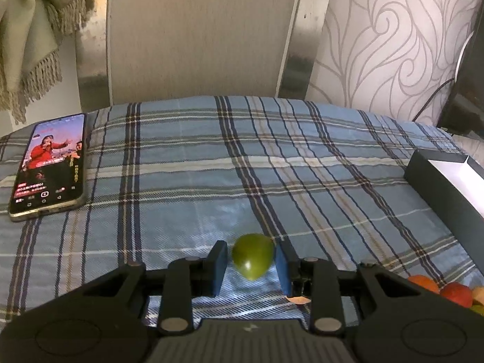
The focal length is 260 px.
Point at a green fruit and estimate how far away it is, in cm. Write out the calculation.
Position in the image: (253, 250)
Opposite edges: (252, 233), (252, 280)
Size in the image = 280 - 233 = 47 px
Physical size ≈ 2.8 cm
Distance = focal length · physical size / size in the image = 260 · 2.8 / 47 = 15.5 cm
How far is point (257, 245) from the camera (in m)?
0.14
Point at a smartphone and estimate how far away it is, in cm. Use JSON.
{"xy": [48, 184], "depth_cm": 17.5}
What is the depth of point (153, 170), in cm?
22.1
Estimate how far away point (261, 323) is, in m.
0.06
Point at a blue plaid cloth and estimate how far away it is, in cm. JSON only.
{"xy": [182, 175], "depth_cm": 22.3}
